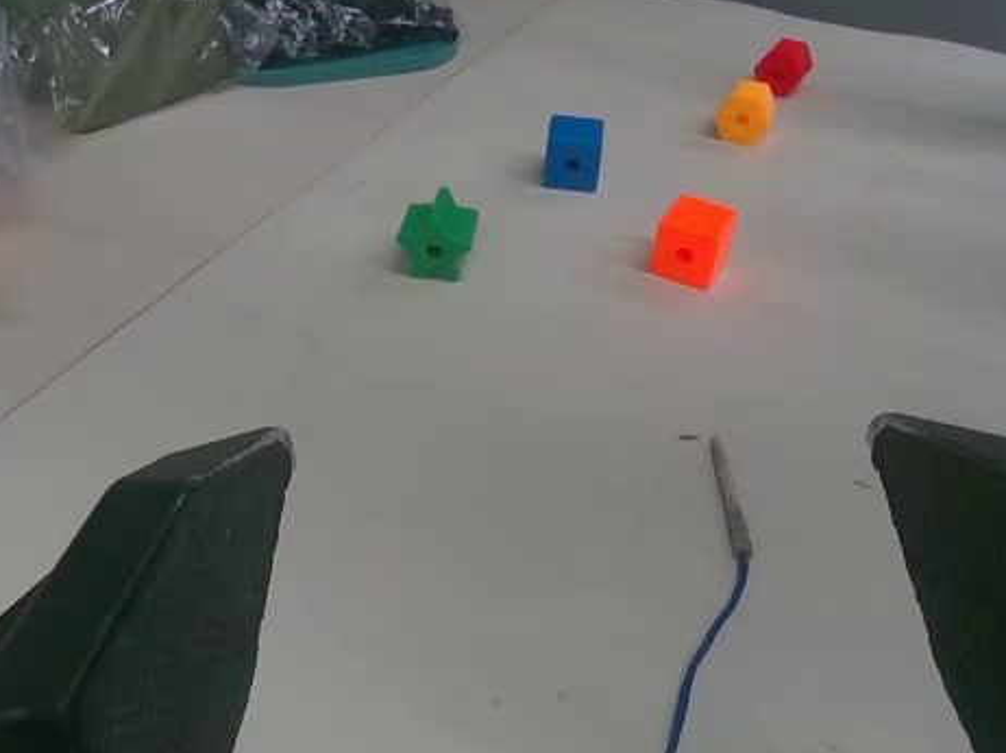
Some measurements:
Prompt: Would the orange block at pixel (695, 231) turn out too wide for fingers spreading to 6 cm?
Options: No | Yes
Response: No

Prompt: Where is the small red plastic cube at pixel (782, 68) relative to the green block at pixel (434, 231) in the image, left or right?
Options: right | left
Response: right

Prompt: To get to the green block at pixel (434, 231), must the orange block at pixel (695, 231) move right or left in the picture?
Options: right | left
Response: left

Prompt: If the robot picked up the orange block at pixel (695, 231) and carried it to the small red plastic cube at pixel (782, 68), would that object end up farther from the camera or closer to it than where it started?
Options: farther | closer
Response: farther

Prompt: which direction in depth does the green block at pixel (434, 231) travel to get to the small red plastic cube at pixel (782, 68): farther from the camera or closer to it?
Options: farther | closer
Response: farther

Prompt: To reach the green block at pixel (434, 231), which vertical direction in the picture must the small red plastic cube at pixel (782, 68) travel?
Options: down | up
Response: down

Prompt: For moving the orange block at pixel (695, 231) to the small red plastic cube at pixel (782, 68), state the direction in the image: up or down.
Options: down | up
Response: up

